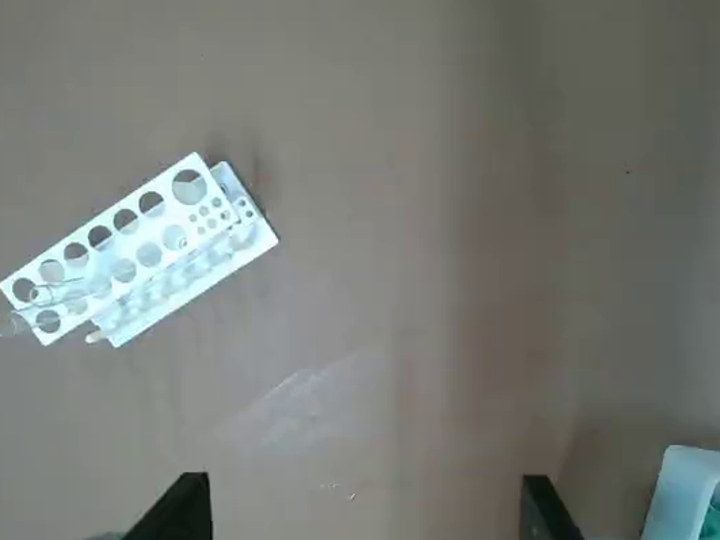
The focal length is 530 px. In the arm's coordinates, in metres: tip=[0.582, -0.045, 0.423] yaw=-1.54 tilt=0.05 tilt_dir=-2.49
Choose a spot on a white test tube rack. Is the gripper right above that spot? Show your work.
White test tube rack: at (130, 270)
Where the gripper would land: (384, 293)
Gap right in the image ≈ -0.226 m
Gap up in the image ≈ 0.035 m
Image right, in the arm's axes = (cos(yaw), sin(yaw)) = (cos(-1.54), sin(-1.54)) = (0.031, -1.000)
Image up, in the arm's axes = (-sin(yaw), cos(yaw)) = (1.000, 0.031)
Move = gap right · image right + gap up · image up = -0.226 · (0.031, -1.000) + 0.035 · (1.000, 0.031) = (0.028, 0.227) m
Goal = tip + move = (0.582, -0.045) + (0.028, 0.227) = (0.610, 0.182) m
Distance to move = √(0.028² + 0.227²) = 0.229 m
Lined up (within 0.02 m)? 0.229 ≥ 0.02, so no
